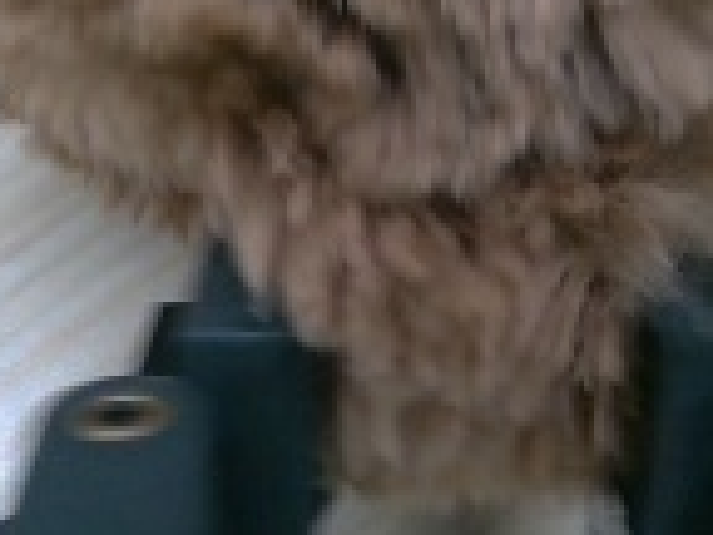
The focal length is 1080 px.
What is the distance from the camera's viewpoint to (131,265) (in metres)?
0.150

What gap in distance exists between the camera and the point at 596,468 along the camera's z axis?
0.087m

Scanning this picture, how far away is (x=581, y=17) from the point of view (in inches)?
2.91

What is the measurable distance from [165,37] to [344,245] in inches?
0.77

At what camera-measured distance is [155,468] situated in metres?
0.067

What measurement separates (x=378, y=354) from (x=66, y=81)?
0.102ft

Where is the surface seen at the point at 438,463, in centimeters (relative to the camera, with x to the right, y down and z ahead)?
(0.6, 1.5, 8.6)

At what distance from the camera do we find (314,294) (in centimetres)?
7.8

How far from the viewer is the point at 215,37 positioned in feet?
0.242

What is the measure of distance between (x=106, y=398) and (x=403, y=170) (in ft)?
0.086

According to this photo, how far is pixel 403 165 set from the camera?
7.7 centimetres

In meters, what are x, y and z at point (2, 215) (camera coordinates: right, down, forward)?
(-0.052, -0.008, 0.156)

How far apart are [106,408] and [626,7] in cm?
4.5

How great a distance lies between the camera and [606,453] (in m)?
0.086

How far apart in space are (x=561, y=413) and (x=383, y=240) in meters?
0.020

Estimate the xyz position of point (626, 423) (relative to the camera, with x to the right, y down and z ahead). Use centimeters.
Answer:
(2.1, 1.2, 8.4)

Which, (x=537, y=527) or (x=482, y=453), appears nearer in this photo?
(x=482, y=453)

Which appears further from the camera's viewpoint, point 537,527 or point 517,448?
point 537,527

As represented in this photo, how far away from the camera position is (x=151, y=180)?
8.4 cm

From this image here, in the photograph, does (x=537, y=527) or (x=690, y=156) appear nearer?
(x=690, y=156)
